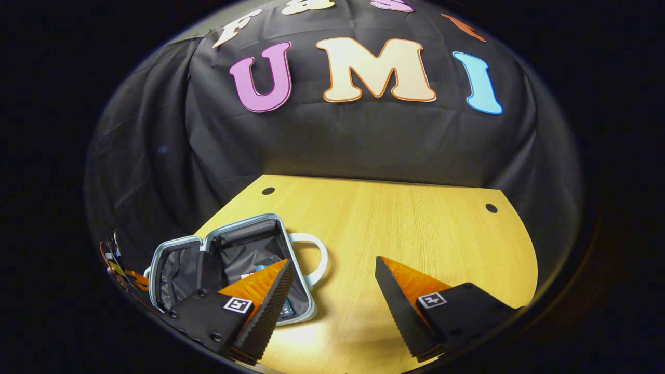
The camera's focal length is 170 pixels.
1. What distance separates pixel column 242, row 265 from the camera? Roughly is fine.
Close to 33 cm.
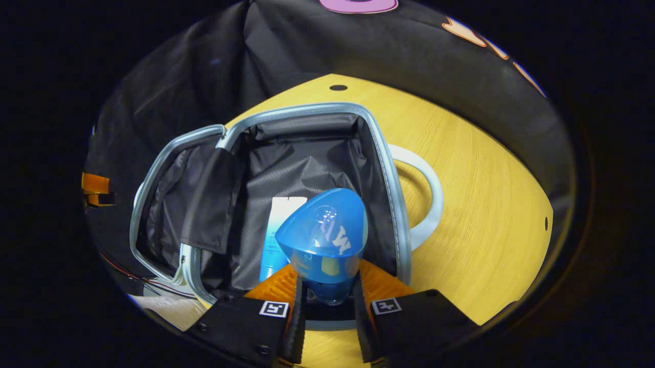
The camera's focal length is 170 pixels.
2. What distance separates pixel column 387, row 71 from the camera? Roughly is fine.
Close to 38 cm.
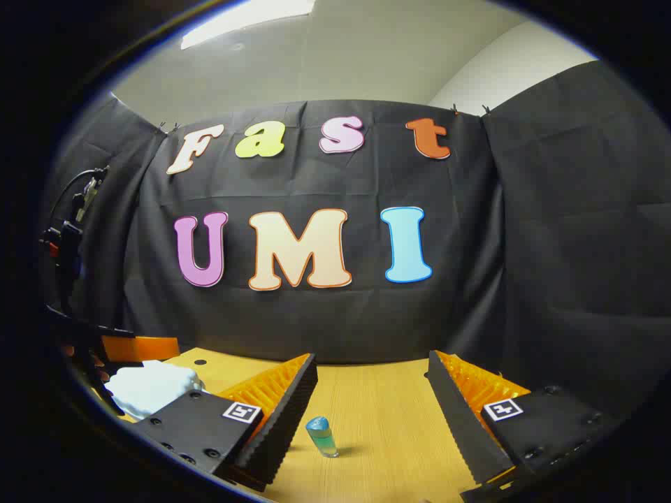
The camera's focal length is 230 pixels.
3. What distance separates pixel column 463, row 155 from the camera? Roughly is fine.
Close to 84 cm.
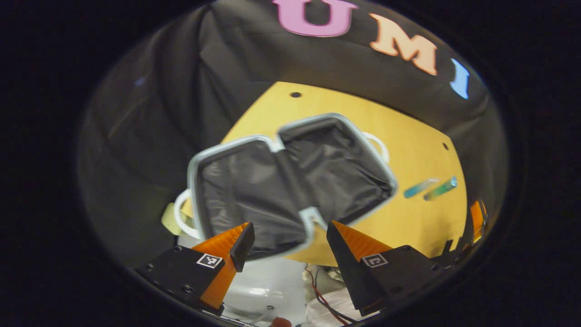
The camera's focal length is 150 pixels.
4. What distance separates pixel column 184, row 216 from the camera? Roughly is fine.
Close to 67 cm.
